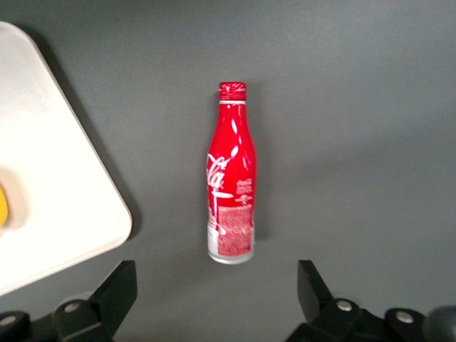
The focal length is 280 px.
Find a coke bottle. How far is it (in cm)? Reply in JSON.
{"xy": [231, 185], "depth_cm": 27.0}
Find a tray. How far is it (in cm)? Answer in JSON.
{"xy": [50, 179], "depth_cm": 31.8}
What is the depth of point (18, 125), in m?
0.30
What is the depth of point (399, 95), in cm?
29.8
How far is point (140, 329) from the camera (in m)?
0.37
